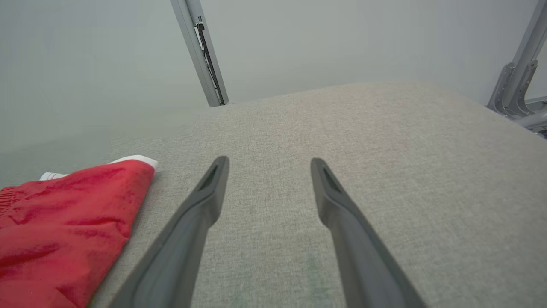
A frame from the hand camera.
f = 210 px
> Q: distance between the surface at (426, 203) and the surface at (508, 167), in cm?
10 cm
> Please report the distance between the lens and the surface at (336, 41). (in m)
0.61 m
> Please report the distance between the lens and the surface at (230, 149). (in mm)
262 mm
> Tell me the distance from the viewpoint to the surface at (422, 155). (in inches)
8 in
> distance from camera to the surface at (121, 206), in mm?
182 mm
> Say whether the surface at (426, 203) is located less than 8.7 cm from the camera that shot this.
no
